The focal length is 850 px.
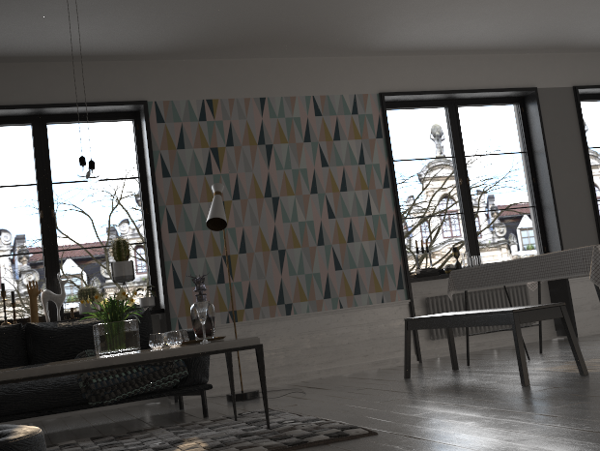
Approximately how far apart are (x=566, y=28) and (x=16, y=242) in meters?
32.1

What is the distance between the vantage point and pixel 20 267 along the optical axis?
1441 inches

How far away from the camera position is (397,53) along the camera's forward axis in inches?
330

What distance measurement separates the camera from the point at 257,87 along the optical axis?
7949mm

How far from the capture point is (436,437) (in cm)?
367

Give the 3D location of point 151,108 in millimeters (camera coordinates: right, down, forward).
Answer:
(-1320, -1035, 7598)

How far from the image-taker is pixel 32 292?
7.13 m

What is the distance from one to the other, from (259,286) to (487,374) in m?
2.37

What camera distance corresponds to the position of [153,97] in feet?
25.0

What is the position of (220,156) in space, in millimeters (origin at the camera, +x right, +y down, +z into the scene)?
(-716, -627, 7743)

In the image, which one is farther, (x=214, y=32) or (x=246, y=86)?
(x=246, y=86)

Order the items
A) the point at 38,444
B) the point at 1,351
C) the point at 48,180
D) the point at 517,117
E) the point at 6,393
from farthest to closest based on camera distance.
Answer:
1. the point at 517,117
2. the point at 48,180
3. the point at 1,351
4. the point at 6,393
5. the point at 38,444

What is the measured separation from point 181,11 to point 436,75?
3.07 m

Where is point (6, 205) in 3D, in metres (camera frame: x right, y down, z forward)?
(-12.51, -0.85, 36.73)

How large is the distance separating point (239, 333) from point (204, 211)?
1120 millimetres

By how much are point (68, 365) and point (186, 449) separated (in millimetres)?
720

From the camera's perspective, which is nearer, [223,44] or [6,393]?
[6,393]

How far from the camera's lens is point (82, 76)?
24.4ft

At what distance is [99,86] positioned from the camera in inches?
294

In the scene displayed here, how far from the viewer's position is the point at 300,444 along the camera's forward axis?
3.91 meters

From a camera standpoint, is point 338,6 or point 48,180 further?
point 48,180

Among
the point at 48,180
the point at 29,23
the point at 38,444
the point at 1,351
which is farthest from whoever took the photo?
the point at 48,180

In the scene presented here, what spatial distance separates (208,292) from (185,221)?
659mm
